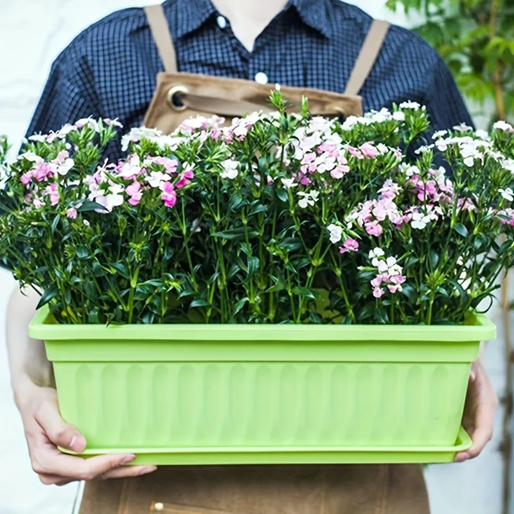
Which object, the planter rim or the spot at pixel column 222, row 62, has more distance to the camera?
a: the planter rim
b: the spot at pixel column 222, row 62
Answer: b
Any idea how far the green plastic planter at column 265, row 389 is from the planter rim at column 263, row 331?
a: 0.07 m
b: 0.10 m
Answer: a
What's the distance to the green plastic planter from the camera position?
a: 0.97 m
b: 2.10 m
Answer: a
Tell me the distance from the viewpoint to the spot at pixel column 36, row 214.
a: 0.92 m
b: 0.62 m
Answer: a
